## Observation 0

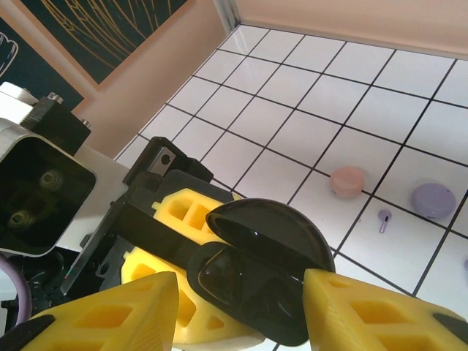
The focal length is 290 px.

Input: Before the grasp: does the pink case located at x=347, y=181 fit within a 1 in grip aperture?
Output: no
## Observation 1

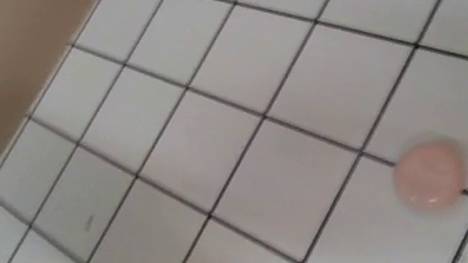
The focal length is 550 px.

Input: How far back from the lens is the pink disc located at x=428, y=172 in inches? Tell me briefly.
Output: The distance between the lens and the pink disc located at x=428, y=172 is 15.1 in.
